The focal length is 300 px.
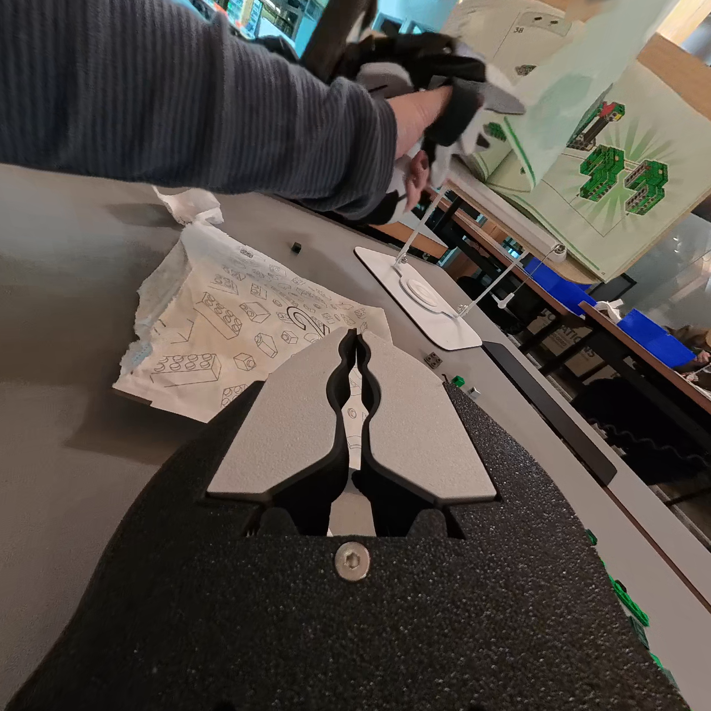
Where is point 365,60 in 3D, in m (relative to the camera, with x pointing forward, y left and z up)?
(0.209, -0.007, 0.206)

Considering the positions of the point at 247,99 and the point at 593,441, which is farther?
the point at 593,441

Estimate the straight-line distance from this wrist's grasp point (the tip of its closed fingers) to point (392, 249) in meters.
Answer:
0.515

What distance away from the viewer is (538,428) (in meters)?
0.387

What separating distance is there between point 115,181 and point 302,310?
201mm

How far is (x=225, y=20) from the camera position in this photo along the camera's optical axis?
0.150 metres

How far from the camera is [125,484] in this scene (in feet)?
0.393

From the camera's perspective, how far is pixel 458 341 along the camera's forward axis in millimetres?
432

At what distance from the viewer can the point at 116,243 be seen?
206 millimetres

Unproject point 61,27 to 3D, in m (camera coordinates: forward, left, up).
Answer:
(0.118, 0.116, 0.130)

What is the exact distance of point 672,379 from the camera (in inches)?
46.06

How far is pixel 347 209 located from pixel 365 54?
0.100 metres

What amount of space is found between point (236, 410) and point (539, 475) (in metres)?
0.077

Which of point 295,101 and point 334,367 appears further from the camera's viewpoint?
point 295,101

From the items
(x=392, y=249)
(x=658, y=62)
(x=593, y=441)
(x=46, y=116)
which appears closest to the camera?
(x=46, y=116)

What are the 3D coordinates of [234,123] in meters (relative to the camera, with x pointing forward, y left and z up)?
(0.163, 0.066, 0.127)

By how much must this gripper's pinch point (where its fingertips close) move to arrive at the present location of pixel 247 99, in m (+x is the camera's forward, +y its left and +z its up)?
(0.015, 0.057, 0.125)

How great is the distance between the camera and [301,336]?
0.661 ft

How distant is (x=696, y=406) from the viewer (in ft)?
3.918

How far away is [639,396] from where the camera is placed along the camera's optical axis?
52.58 inches

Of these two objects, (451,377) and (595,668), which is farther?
(451,377)

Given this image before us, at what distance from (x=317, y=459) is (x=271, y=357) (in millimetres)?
116

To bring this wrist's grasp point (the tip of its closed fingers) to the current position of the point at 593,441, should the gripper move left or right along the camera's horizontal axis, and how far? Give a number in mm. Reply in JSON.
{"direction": "right", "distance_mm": 376}

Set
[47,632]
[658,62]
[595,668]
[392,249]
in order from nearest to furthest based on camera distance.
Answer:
[595,668], [47,632], [658,62], [392,249]

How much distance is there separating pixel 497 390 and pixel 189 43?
0.422m

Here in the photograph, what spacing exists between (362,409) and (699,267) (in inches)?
159.23

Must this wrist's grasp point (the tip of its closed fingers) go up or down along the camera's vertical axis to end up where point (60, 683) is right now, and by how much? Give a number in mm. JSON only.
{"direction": "down", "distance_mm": 54}
